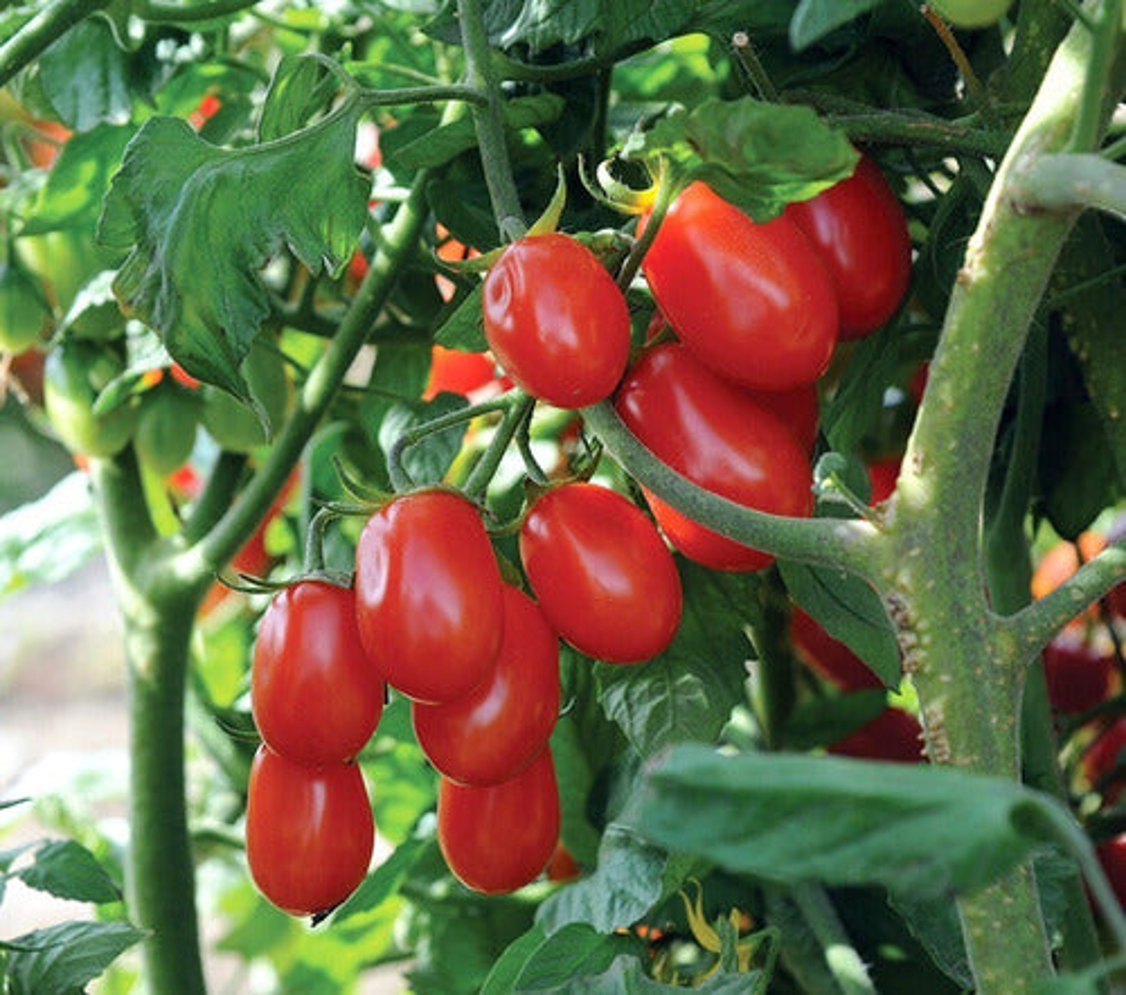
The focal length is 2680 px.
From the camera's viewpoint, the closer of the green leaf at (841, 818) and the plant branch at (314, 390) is the green leaf.
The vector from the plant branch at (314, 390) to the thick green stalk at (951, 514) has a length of 26.2 cm.
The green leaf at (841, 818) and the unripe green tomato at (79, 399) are 45.2 cm apart.
